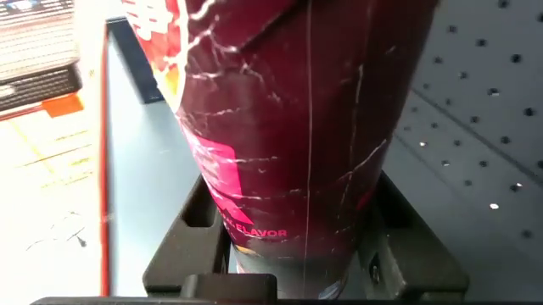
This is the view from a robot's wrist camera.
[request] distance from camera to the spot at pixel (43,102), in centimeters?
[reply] 59.8
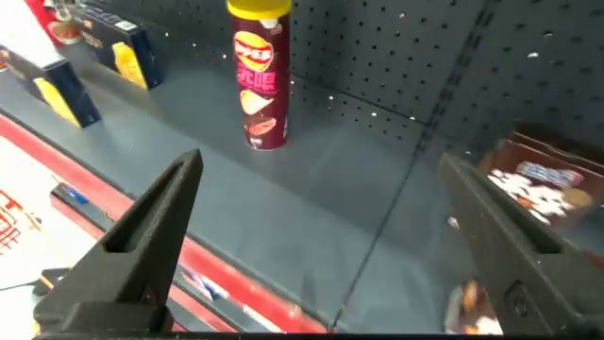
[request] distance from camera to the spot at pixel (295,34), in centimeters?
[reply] 47.4
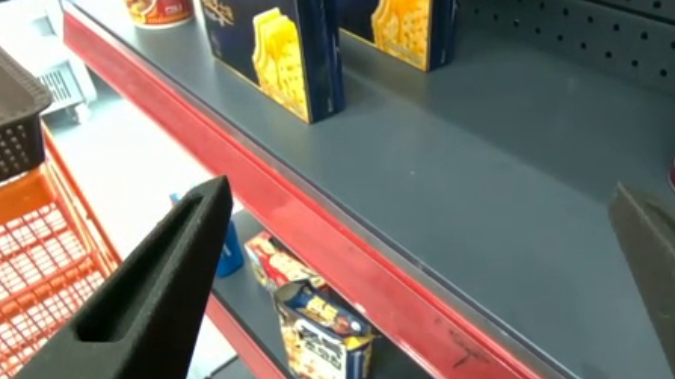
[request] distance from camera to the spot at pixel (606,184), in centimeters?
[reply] 32.6
